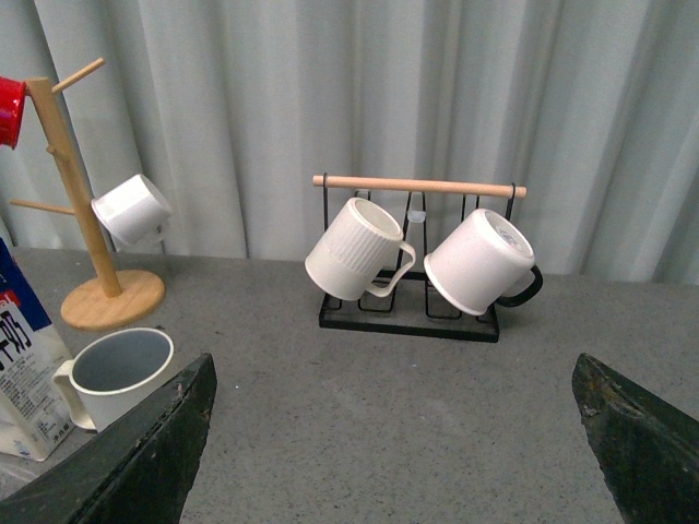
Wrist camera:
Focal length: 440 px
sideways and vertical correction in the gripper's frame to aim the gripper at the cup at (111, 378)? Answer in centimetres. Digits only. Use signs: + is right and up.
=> [-23.3, -22.4]
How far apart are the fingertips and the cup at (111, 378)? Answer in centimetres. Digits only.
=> 39.2
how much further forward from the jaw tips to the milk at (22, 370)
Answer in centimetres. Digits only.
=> 19.9
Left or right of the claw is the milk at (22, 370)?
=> left
